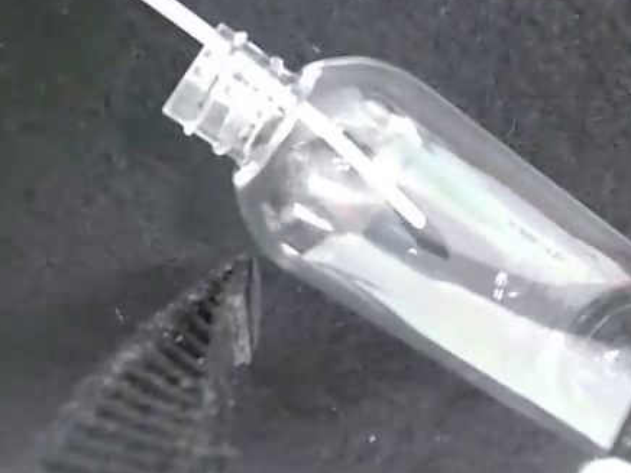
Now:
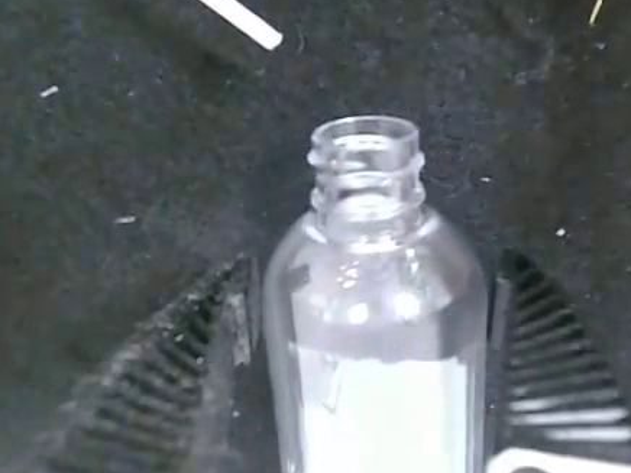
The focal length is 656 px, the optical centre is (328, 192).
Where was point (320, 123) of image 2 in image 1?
hidden
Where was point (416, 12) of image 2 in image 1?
[613, 113]
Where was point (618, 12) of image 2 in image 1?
out of view
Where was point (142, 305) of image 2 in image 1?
[322, 329]
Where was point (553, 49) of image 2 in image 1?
out of view
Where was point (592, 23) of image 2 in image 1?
out of view
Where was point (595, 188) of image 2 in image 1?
out of view
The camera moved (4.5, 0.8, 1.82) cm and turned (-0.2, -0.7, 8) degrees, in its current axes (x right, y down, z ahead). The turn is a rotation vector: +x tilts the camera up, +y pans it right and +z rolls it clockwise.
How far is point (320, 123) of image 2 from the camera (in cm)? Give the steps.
Same point in image 1: hidden, so can't triangulate
Estimated depth: about 13.2 cm
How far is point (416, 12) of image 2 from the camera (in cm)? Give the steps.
Same point in image 1: (613, 113)
Lens distortion: small
Without the rotation = (613, 113) rotated by (0.2, 0.7, -8) degrees = (609, 71)
Disparity in x = 609 - 416 = 193 px
Pixels from centre = 609 - 328 = 281 px
Depth = (focal length * move right - pixels from centre * move ahead) / disparity = (656 * 4.5 - 281 * 1.82) / 193 = (2952 - 511.42) / 193 = 2440.58 / 193 = 12.6 cm
